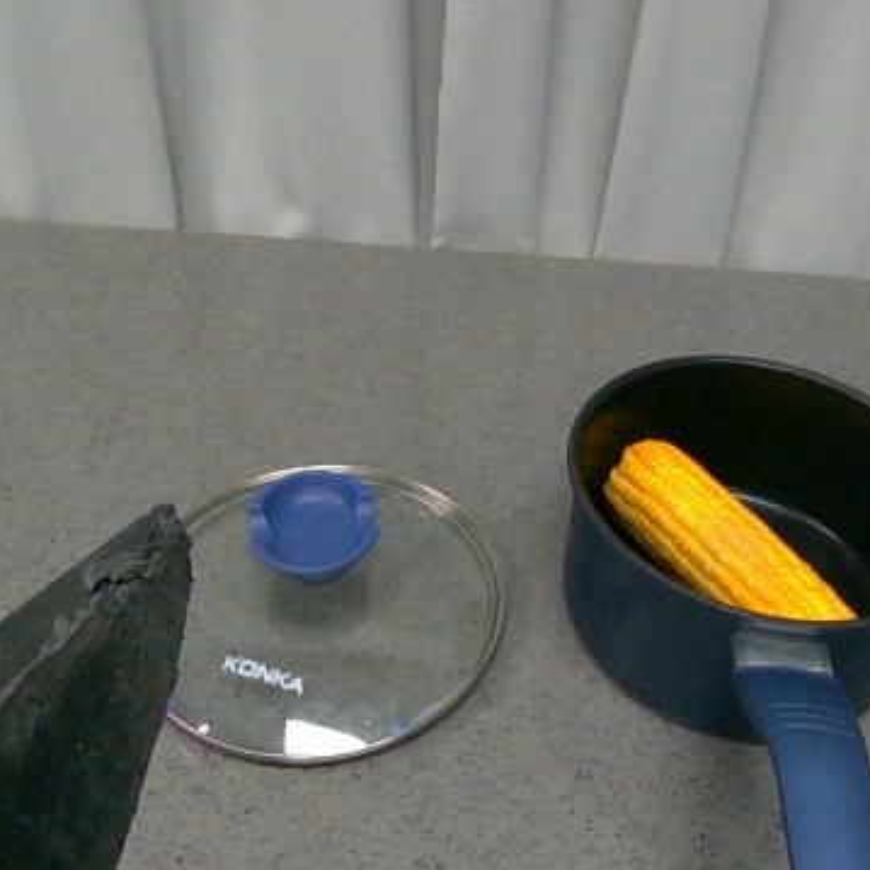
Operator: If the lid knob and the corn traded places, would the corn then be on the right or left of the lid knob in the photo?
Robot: left
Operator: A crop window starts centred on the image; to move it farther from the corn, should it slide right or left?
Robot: left
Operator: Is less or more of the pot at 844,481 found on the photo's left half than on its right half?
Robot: less
